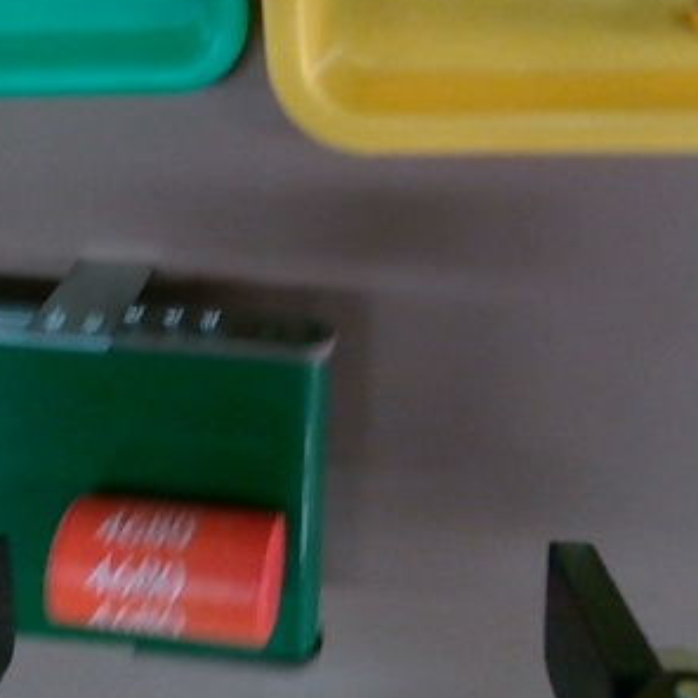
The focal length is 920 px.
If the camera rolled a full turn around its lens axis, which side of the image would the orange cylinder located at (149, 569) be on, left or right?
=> left
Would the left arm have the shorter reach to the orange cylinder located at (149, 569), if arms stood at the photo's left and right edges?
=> yes
